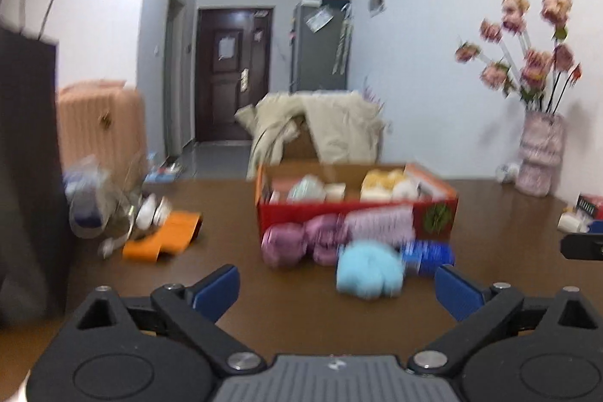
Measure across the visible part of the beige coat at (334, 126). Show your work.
True span ≈ 54.7 cm
Endpoints: (251, 137), (383, 120)
Span in the image = √((383 - 251)² + (137 - 120)²) = 133 px
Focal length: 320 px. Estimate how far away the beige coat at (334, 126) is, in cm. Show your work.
Distance from the camera = focal length · true span / span in the image = 320 · 54.7 / 133 = 131.6 cm
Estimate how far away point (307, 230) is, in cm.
42.6
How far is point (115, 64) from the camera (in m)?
2.113
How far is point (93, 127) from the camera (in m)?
0.468
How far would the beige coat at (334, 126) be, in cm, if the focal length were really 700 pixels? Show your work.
Distance from the camera = focal length · true span / span in the image = 700 · 54.7 / 133 = 287.9 cm
